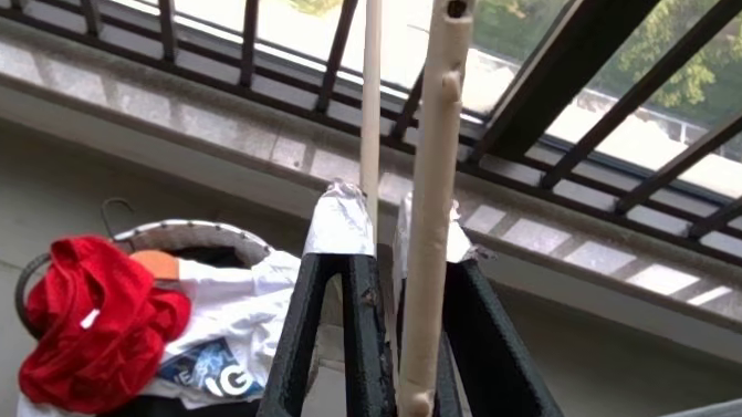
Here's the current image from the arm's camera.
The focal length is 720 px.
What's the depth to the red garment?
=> The red garment is at a depth of 0.89 m.
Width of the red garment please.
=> The red garment is roughly 0.19 m across.
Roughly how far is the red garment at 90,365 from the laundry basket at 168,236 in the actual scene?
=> A straight line from the red garment at 90,365 to the laundry basket at 168,236 would be 0.24 m long.
